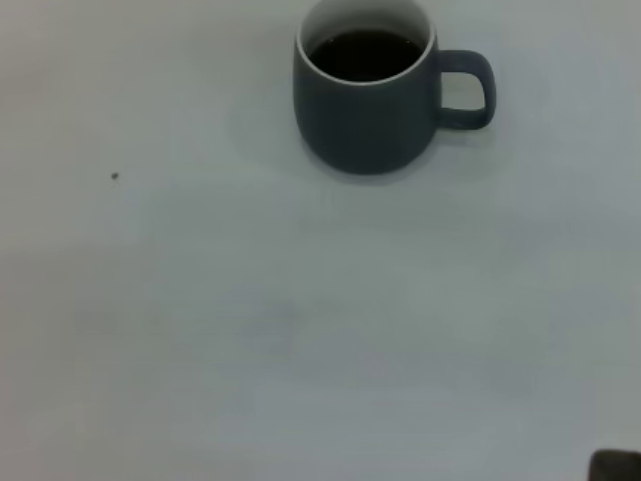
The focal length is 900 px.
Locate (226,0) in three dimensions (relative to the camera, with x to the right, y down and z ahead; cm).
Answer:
(-7.0, -18.0, 68.6)

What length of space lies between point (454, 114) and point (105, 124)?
237mm

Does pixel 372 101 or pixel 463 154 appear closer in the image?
pixel 372 101

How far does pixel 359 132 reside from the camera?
0.551 meters

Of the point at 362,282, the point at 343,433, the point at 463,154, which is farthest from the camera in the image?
the point at 463,154

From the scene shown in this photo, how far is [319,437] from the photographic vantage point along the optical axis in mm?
497

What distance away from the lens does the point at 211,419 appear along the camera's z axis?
50.6 cm

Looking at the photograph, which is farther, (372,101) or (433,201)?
(433,201)

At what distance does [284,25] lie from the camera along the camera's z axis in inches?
26.40

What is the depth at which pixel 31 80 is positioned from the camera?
0.648m

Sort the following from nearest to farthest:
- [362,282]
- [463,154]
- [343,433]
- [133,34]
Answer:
[343,433]
[362,282]
[463,154]
[133,34]

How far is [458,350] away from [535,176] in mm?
140

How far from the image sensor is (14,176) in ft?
1.980

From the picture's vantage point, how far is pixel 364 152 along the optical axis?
56.8cm

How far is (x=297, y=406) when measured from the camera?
50.8 cm

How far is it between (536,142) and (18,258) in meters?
0.344

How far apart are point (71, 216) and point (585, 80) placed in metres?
0.362

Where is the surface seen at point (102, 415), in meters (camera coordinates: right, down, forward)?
(-0.123, 0.099, 0.510)

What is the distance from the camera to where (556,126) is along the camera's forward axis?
2.006ft

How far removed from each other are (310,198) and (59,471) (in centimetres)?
22.5

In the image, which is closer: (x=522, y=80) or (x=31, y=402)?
(x=31, y=402)

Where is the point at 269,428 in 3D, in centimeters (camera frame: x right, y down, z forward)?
(-2.9, 10.6, 50.1)

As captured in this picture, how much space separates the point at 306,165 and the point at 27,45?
23.2 centimetres
